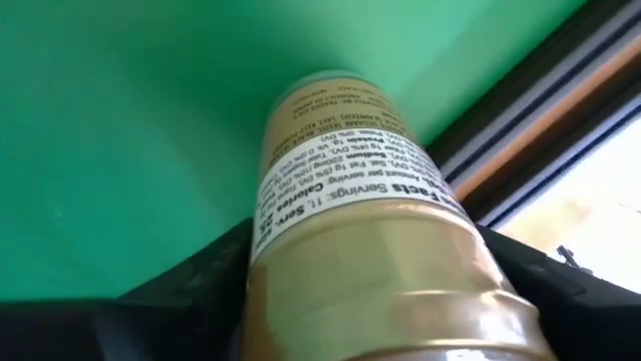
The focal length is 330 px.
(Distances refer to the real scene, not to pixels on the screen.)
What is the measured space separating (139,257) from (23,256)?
0.049m

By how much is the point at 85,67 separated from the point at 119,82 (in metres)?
0.011

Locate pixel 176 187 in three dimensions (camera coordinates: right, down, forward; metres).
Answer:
(-0.067, 0.004, 0.153)

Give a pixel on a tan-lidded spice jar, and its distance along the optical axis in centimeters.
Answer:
(351, 201), 7.0 centimeters

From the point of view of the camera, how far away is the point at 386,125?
0.097 meters

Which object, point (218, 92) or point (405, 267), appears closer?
point (405, 267)

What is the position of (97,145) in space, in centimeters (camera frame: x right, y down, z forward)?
(-9.2, -1.3, 13.4)

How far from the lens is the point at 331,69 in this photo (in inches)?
5.55

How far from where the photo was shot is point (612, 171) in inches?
8.73

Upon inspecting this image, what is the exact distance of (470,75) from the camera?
0.161m

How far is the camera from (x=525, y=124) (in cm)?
17.4

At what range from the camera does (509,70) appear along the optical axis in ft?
0.541

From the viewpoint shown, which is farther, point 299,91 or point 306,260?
point 299,91

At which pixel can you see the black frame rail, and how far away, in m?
(521, 130), 0.175 m

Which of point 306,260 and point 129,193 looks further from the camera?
point 129,193

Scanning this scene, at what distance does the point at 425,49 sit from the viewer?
0.485 feet

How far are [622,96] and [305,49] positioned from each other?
7.28 inches

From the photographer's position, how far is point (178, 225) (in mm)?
164

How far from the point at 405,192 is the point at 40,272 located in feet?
0.605
